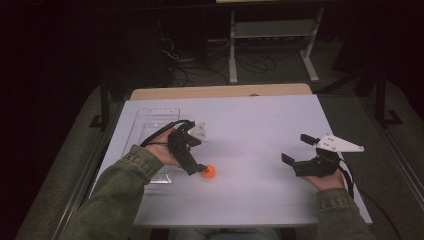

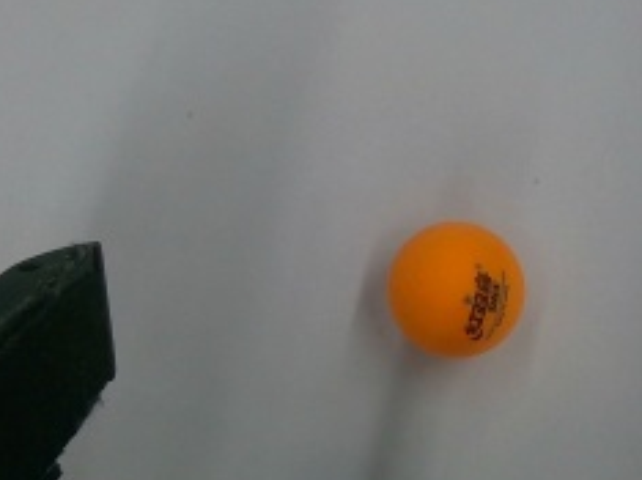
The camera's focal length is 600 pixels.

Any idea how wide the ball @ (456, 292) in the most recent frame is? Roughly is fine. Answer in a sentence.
My estimate is 4 cm.
